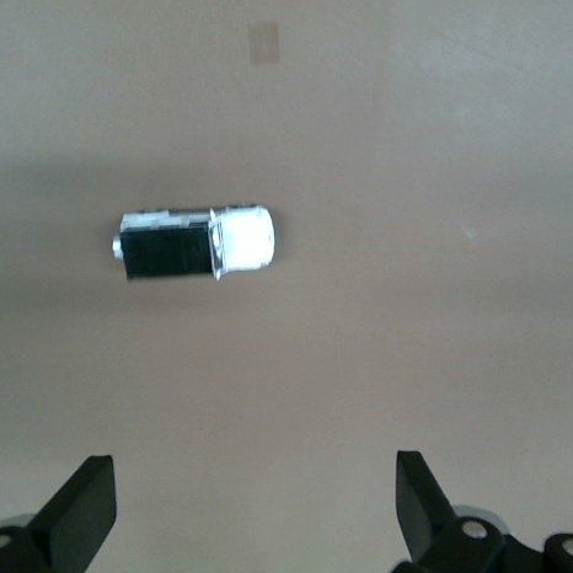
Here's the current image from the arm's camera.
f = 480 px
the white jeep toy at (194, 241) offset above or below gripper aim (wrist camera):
up by 7.6 cm
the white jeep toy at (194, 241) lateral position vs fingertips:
left by 6.5 cm
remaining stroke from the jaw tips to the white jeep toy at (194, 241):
22.3 cm
